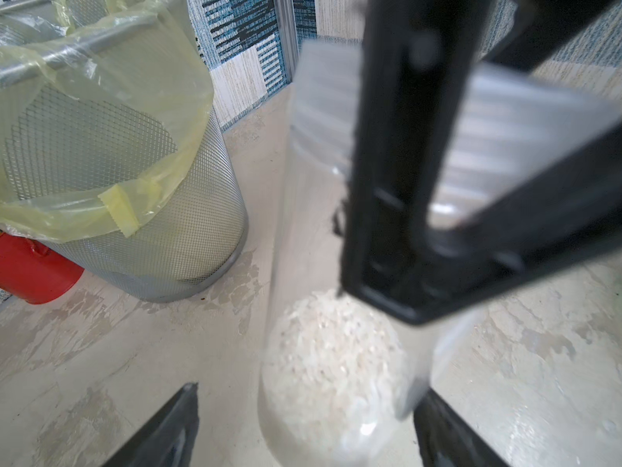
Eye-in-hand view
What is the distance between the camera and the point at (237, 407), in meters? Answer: About 0.282 meters.
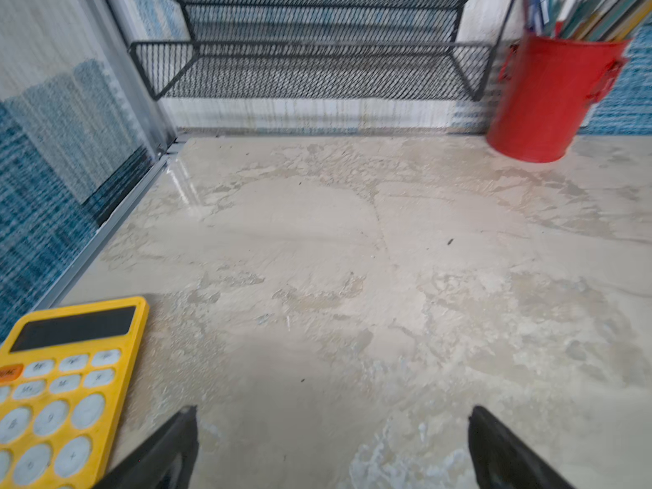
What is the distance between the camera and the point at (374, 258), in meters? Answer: About 0.228 meters.
